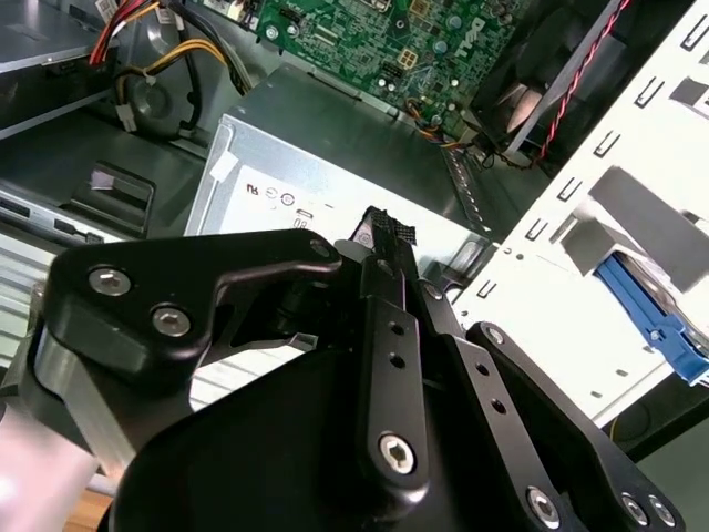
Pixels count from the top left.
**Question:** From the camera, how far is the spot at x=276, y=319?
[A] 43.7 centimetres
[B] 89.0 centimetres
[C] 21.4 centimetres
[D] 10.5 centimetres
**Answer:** D

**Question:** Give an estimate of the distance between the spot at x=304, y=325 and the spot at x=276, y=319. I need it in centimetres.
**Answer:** 0.7 centimetres

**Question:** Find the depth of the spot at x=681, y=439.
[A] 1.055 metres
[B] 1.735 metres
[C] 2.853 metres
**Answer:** B

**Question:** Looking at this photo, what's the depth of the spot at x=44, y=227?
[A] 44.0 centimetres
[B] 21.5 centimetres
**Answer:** B

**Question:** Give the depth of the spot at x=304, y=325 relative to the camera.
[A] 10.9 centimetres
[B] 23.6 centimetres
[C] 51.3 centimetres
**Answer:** A

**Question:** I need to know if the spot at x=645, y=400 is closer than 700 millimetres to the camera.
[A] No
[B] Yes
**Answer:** A

